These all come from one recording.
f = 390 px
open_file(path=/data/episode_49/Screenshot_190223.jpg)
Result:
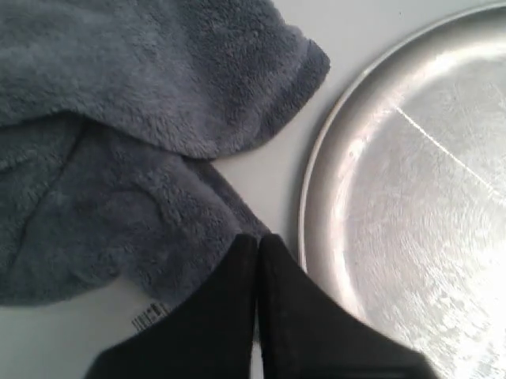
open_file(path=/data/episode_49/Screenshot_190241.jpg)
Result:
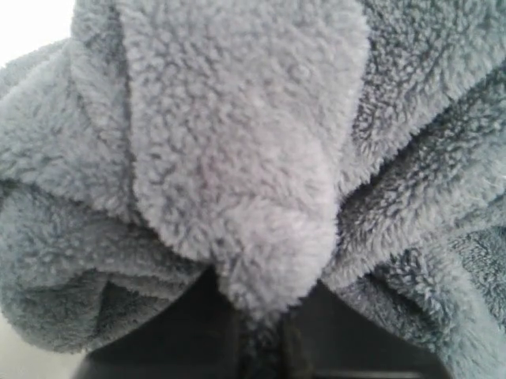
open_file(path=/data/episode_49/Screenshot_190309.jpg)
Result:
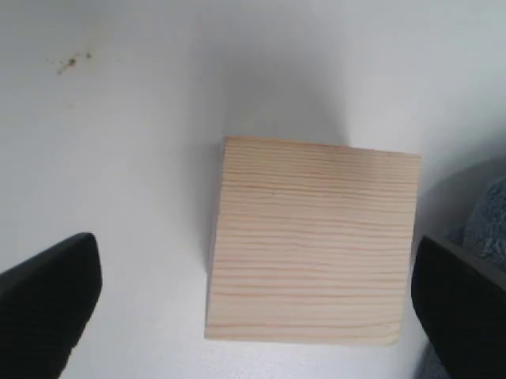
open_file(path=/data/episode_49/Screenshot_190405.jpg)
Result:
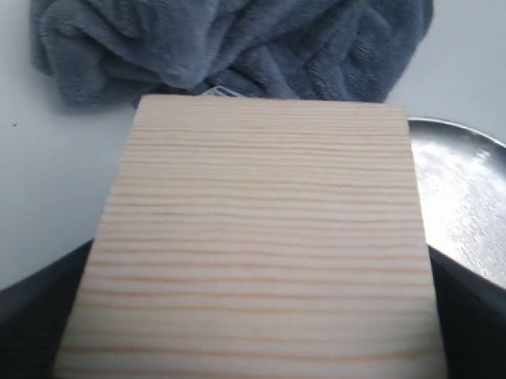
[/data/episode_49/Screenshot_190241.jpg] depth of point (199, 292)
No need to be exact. 8 cm
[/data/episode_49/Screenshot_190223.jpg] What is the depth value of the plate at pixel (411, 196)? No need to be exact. 22 cm
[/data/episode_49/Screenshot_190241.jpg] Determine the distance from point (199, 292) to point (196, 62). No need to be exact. 5 cm
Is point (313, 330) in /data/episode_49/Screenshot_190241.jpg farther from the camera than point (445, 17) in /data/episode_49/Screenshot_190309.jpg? no
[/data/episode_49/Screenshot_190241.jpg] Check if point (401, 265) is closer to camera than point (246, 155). no
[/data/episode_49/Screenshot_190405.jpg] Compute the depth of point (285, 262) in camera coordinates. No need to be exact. 8 cm
